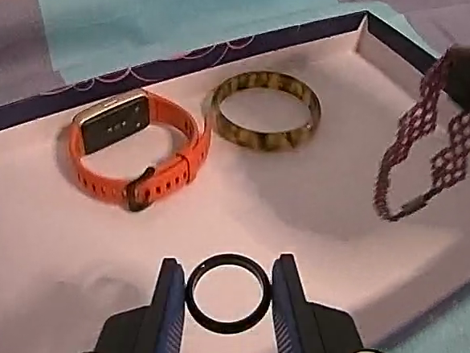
A grasp on the orange watch at pixel (x=115, y=119) requires a jaw opening of about 7cm.
The orange watch at pixel (x=115, y=119) has a depth from the camera of 25cm.
